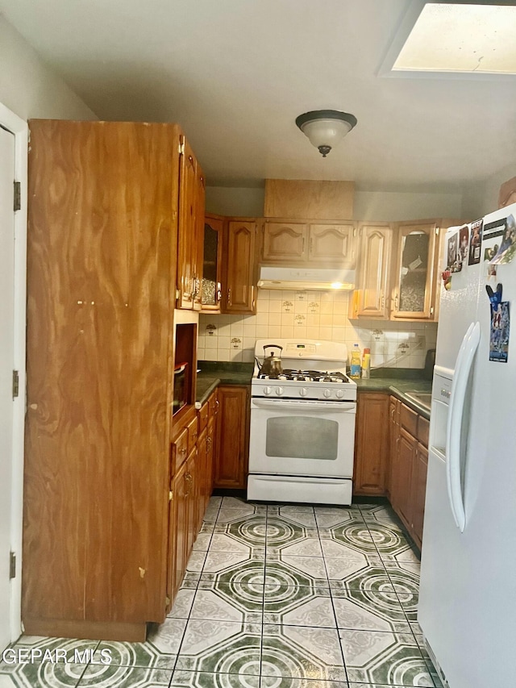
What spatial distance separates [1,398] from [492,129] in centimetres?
268

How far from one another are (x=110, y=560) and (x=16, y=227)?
1.39 meters

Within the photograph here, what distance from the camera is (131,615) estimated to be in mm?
1865

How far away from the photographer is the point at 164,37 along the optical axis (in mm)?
1694

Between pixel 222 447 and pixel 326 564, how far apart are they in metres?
1.17

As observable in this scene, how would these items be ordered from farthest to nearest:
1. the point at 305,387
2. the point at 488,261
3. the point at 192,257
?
1. the point at 305,387
2. the point at 192,257
3. the point at 488,261

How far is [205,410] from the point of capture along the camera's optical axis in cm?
275

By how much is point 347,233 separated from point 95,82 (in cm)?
198

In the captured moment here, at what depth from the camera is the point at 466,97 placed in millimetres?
2061

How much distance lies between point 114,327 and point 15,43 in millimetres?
1118

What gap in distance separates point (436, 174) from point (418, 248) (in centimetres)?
52

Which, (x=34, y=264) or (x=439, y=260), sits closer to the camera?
(x=34, y=264)

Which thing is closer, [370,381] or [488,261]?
[488,261]

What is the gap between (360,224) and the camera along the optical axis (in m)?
3.41

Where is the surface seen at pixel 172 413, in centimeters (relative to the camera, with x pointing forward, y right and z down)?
(203, -38, 31)

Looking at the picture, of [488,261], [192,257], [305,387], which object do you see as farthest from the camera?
[305,387]

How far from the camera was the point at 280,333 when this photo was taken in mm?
3789

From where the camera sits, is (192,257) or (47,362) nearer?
(47,362)

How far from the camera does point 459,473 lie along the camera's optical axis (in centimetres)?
148

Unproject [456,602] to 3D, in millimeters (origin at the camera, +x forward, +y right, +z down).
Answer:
(1540, 681, 887)

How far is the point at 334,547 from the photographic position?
273cm

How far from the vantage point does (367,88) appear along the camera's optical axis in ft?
6.62

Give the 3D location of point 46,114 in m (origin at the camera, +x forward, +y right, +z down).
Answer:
(1.94, -0.92, -0.99)
